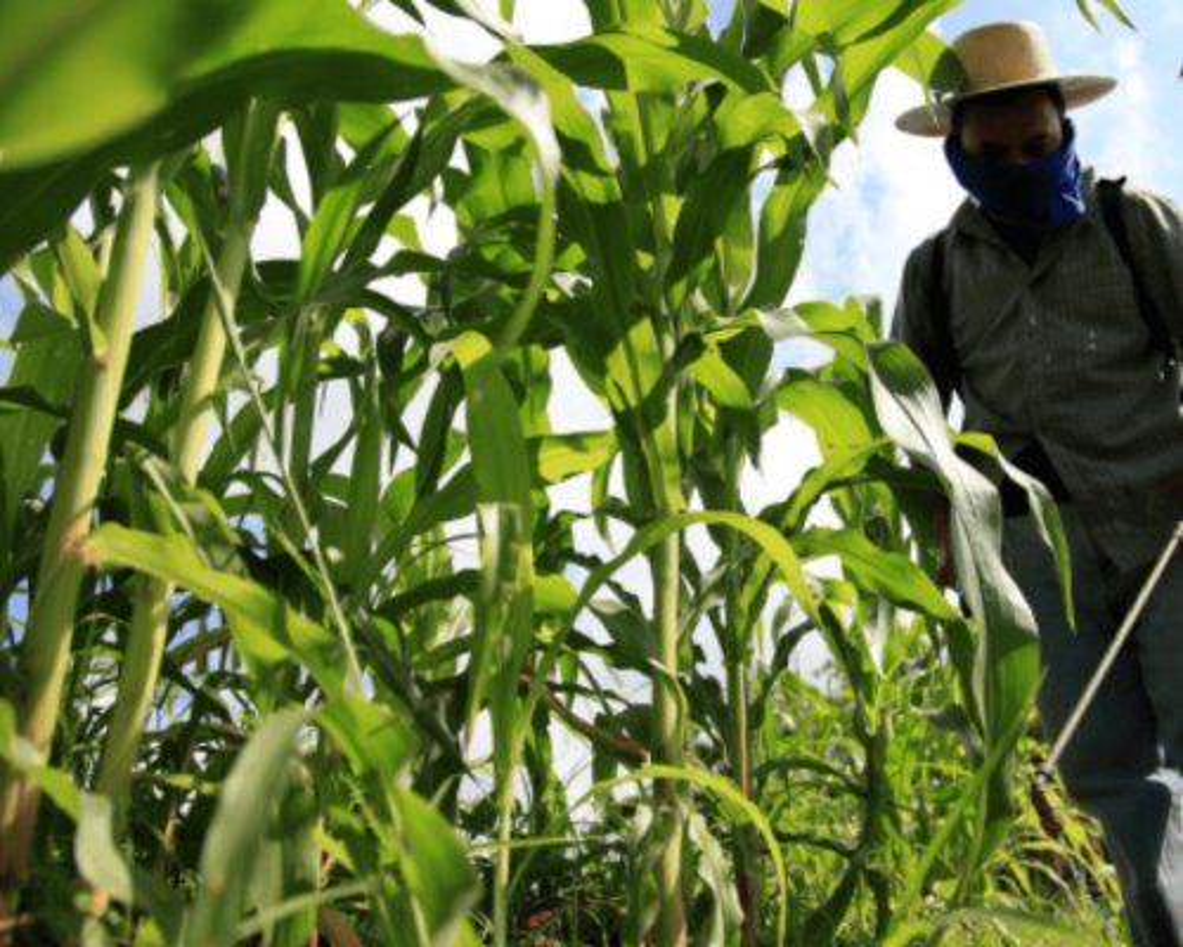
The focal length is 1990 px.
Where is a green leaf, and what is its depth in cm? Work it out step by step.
Location: (968, 548)
Opposite edges: (897, 344), (1006, 817)
Size in the image = √((1006 - 897)² + (817 - 344)²) = 485 px
Actual size ≈ 48.3 cm
Distance = focal length × actual size / size in the image = 1990 × 48.3 / 485 = 198.2 cm
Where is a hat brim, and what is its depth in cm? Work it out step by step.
Location: (945, 107)
Opposite edges: (895, 124), (1115, 79)
Size in the image = √((1115 - 895)² + (124 - 79)²) = 225 px
Actual size ≈ 36.7 cm
Distance = focal length × actual size / size in the image = 1990 × 36.7 / 225 = 324.6 cm
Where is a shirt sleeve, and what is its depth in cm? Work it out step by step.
Location: (926, 318)
Opposite edges: (914, 249), (945, 408)
Size in the image = √((945 - 914)² + (408 - 249)²) = 162 px
Actual size ≈ 26.6 cm
Distance = focal length × actual size / size in the image = 1990 × 26.6 / 162 = 326.8 cm
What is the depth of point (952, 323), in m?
3.256
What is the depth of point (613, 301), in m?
2.209
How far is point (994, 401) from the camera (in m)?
3.183
